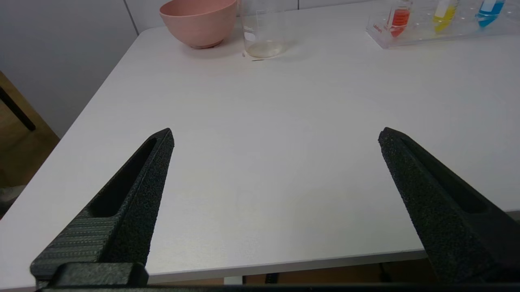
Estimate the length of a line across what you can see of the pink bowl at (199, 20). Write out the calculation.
Real span ~ 12.4 cm
Opposite edges: (165, 24), (234, 24)
Span in pixels = 234 - 165 = 69 px
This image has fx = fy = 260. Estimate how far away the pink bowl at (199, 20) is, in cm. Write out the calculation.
Depth = focal length * real span / span in pixels = 260 * 12.4 / 69 = 46.7 cm
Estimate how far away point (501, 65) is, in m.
0.36
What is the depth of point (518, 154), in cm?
25.6
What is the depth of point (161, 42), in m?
0.54
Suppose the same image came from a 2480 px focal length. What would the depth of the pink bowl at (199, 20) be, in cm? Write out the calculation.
Depth = focal length * real span / span in pixels = 2480 * 12.4 / 69 = 445.7 cm
